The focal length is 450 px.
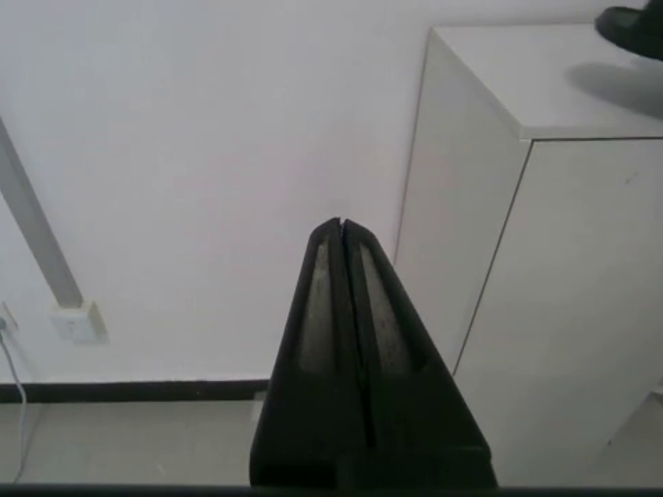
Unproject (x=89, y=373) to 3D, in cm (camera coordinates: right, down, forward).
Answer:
(-52.5, 27.0, 94.6)

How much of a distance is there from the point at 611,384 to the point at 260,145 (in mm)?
558

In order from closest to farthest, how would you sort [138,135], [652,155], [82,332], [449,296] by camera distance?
1. [652,155]
2. [449,296]
3. [138,135]
4. [82,332]

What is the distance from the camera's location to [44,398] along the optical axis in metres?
0.98

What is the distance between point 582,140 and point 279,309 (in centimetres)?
60.8

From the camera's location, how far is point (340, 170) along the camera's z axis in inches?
27.05

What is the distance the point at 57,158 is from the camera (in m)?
0.65

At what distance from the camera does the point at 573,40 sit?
0.52 m

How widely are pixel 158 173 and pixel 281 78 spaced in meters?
0.23

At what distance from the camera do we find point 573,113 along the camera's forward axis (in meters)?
0.36

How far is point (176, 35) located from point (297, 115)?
0.18 metres

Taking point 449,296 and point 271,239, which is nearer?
point 449,296

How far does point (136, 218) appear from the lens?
71.7 centimetres

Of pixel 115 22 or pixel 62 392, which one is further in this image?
pixel 62 392

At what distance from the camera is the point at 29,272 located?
2.526 ft

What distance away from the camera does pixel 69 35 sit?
553mm

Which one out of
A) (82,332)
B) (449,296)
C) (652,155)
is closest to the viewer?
(652,155)

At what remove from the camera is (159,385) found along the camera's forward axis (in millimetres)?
973

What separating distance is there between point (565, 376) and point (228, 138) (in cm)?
53.6

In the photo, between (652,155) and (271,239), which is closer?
(652,155)

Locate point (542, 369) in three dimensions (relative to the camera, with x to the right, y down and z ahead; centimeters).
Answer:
(24.4, 14.1, 54.0)

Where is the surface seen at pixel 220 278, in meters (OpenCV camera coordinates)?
(-0.201, 0.053, 0.805)

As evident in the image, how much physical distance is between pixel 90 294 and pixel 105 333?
106mm
